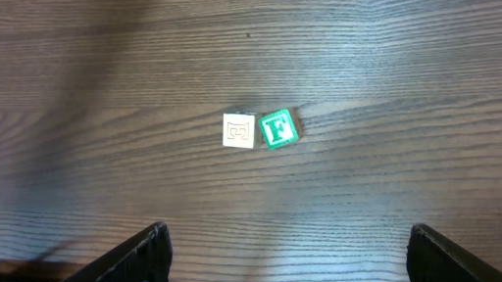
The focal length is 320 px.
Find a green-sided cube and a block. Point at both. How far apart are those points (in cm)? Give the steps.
Green-sided cube: pixel (280, 130), depth ≈ 28.4 cm
Block: pixel (241, 131), depth ≈ 29.1 cm
Offset in the image plane ≈ 3.6 cm
Depth offset = 29.1 − 28.4 = 0.7 cm
Total distance = √(offset in the image plane² + depth offset²) = √(3.6² + 0.7²) = 3.7 cm
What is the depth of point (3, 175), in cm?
38.6
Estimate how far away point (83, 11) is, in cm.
34.3
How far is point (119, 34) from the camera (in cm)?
33.8
